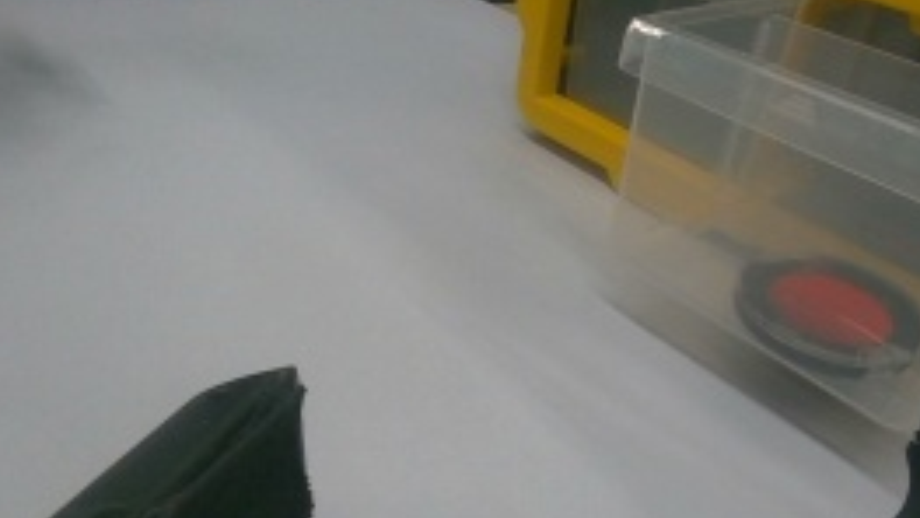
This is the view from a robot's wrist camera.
[request] Tell me which is smaller in real life, the red disc or the organiser located at <858, 162>.
[reply] the red disc
[request] hey, quick one: which side does the red disc need to scoot toward to be centred horizontally in the picture?
[reply] left
[request] Which horizontal direction must the organiser located at <858, 162> itself travel to be centred in the picture?
[reply] left
[request] Image-space vertical direction needed to move the red disc onto the organiser located at <858, 162>: up or down?
[reply] up
